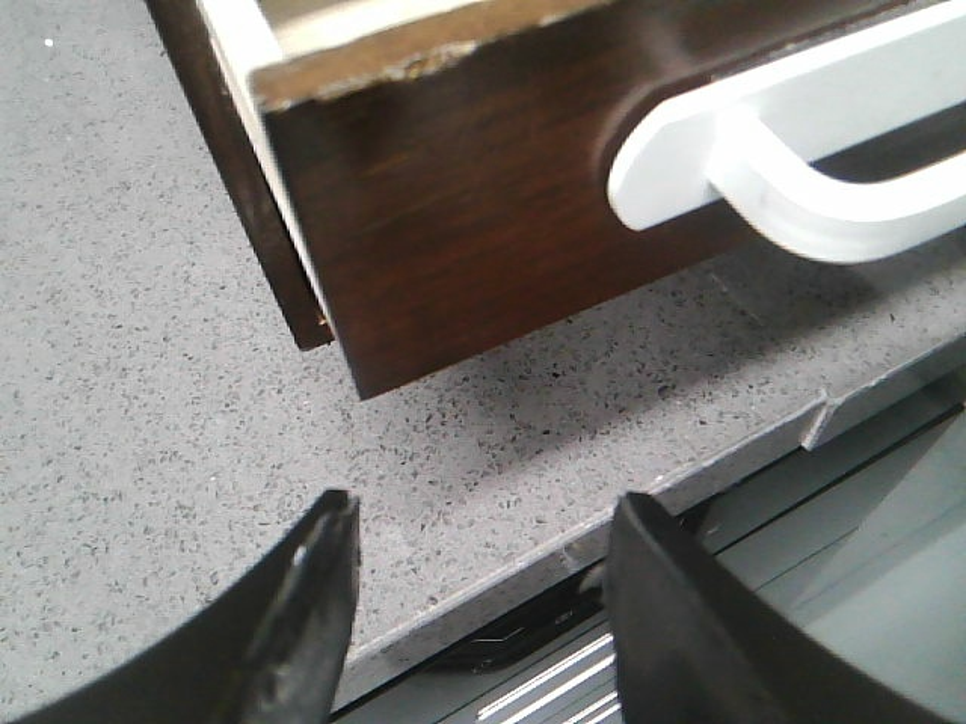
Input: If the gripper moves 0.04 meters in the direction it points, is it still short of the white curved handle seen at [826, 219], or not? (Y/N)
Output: N.
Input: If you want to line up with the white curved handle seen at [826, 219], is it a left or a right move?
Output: I'd say right.
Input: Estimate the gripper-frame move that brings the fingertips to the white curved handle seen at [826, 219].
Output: The gripper should go 0.058 meters to the right, 0.045 meters up and 0.026 meters forward.
